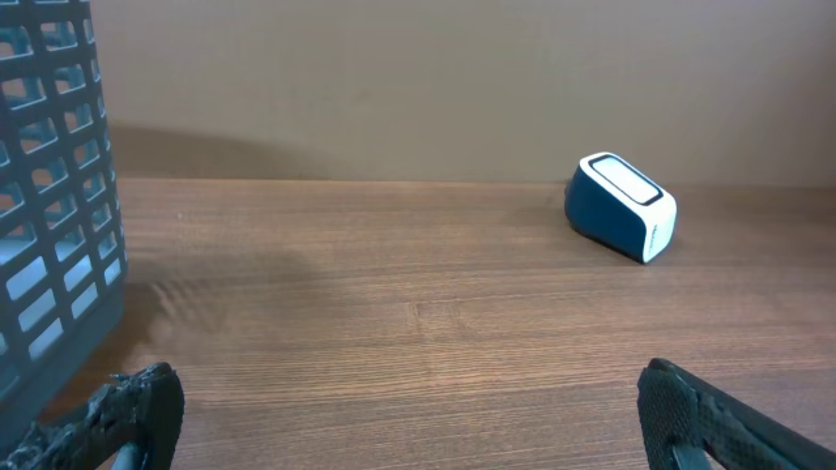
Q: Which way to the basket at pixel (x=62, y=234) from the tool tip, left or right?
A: Left, I think.
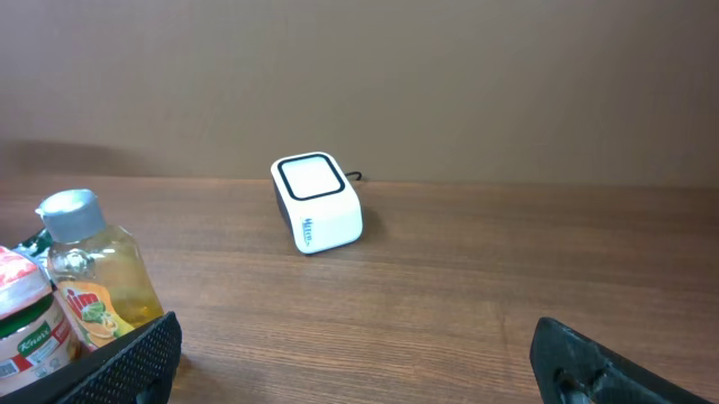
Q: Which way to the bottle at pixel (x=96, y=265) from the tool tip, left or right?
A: Left, I think.
